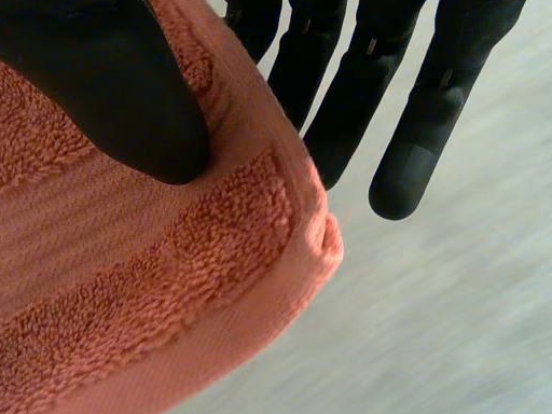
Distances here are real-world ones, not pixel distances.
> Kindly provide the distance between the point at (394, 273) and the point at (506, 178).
My estimate is 200 mm.
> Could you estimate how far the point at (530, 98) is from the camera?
Looks like 581 mm.
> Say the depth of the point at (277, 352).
About 529 mm.
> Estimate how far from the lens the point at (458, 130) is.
It's about 569 mm away.
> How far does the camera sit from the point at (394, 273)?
Around 550 mm.
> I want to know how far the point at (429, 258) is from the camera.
That's 556 mm.
